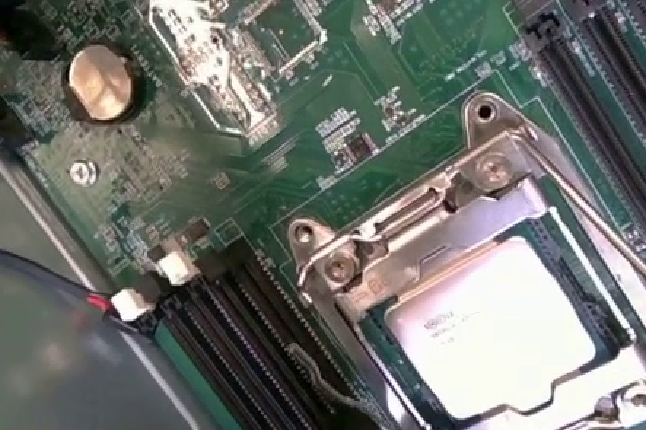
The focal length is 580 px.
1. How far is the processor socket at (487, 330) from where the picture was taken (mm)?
148mm
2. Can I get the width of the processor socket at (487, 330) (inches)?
1.7in
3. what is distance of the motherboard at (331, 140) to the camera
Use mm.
151mm
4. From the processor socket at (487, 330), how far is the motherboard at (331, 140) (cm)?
6.4cm
